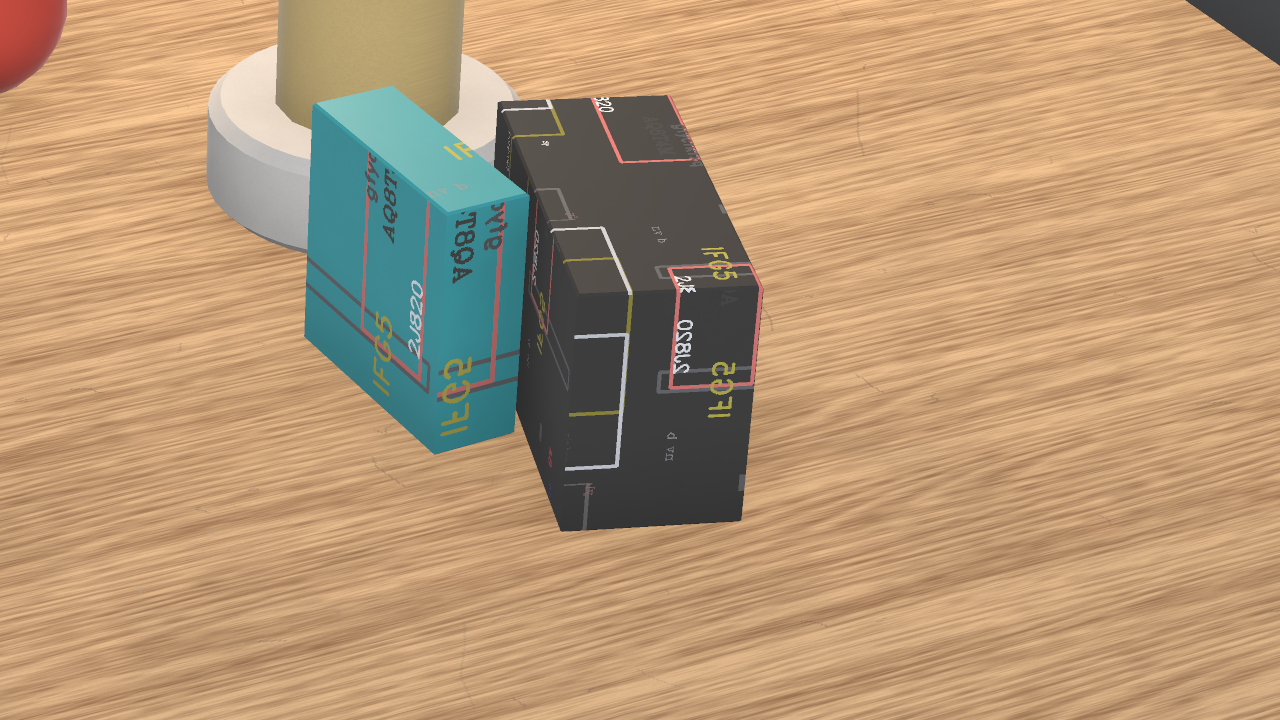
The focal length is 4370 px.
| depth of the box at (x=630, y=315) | 1.3 m |
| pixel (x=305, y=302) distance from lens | 1.4 m |
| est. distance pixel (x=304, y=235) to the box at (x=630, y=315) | 0.2 m |
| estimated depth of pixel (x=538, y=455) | 1.3 m |
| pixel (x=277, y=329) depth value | 1.4 m |
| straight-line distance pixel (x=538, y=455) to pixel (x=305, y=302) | 0.1 m |
